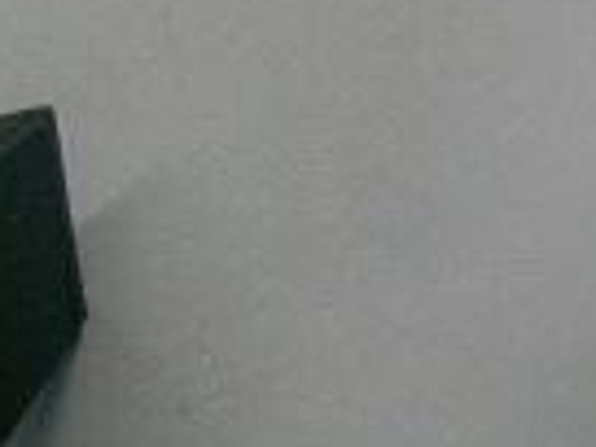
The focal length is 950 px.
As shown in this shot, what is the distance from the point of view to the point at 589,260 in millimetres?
98

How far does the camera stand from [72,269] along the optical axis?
0.10 metres

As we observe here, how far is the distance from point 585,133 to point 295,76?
0.03m

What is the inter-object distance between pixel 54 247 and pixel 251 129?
0.03 m

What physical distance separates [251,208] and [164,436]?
25mm

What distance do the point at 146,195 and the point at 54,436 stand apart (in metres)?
0.03

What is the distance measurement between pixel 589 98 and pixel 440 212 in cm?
2.2

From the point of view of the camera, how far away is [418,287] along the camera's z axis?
3.91 inches

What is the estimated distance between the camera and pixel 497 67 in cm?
10.8

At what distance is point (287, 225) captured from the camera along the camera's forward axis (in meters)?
0.10

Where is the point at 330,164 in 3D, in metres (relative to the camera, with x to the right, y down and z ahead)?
(0.004, -0.007, 0.106)

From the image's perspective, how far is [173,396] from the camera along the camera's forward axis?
9.8 cm

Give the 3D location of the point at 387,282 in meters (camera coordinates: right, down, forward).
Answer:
(0.010, 0.006, 0.100)

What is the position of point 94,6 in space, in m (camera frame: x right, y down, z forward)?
(-0.024, -0.026, 0.117)

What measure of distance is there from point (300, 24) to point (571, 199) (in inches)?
1.50

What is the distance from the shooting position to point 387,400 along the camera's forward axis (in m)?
0.10

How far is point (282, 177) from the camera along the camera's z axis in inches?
4.17

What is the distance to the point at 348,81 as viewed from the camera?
11.0 cm

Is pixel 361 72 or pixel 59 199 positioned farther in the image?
pixel 361 72
